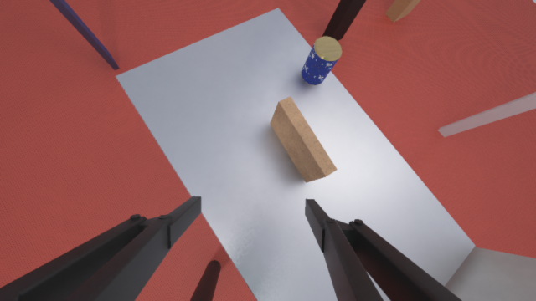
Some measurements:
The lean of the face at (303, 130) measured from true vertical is 89°.
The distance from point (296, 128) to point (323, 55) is 8.4 inches.
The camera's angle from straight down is 17°.
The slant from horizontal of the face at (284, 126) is 90°.
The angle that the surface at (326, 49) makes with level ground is 0°.
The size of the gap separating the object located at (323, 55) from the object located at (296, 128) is 5.8 inches.
